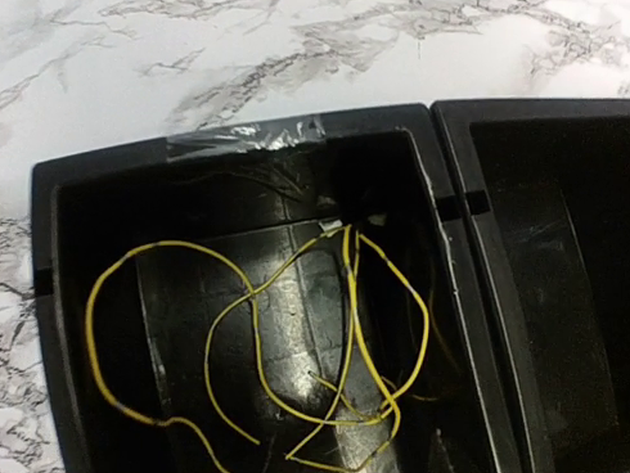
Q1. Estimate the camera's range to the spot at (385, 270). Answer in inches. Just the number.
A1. 6.5

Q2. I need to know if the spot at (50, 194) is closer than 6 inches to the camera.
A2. Yes

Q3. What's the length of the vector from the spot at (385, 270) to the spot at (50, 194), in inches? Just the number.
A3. 4.7

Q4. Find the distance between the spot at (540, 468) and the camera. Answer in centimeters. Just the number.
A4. 10.0

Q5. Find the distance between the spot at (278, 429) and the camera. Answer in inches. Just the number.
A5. 6.6

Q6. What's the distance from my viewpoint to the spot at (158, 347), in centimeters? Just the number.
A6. 17.0

